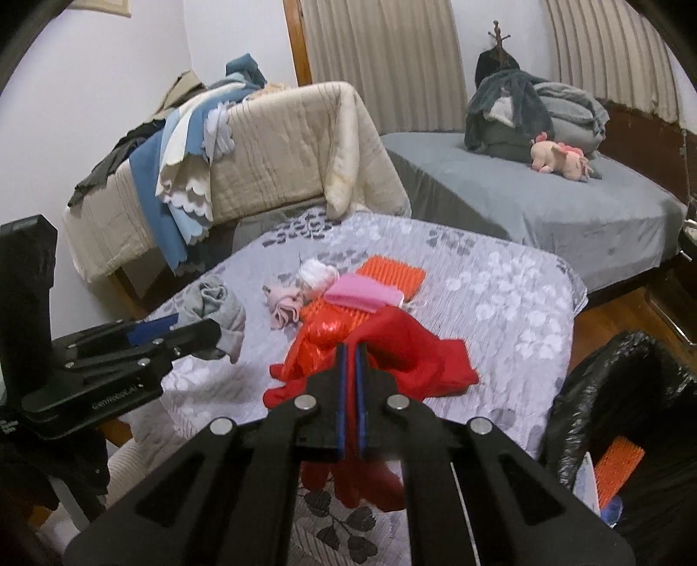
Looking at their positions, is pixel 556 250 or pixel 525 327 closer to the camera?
pixel 525 327

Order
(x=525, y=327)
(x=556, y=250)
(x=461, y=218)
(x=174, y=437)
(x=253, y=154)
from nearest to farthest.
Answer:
(x=174, y=437) → (x=525, y=327) → (x=253, y=154) → (x=556, y=250) → (x=461, y=218)

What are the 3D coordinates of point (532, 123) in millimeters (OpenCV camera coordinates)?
(878, -781, 877)

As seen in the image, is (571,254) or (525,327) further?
(571,254)

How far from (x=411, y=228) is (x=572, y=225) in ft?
1.781

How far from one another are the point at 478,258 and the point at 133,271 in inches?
58.56

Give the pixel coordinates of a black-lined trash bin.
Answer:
(619, 379)

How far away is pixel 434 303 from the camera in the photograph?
0.314 meters

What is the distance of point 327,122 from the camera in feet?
1.655

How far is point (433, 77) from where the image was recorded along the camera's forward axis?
186.1cm

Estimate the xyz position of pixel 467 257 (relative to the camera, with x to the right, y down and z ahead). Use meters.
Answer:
(0.178, -0.042, 0.376)

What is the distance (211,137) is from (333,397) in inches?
23.43

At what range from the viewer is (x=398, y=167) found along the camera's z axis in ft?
4.495

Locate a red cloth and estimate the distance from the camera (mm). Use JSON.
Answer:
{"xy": [405, 348], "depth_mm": 139}

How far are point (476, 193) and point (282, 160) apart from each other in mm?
560

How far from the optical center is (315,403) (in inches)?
3.07

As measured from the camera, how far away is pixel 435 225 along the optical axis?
17.81 inches

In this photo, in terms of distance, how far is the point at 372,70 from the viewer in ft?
5.917

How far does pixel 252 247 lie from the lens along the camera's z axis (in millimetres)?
511
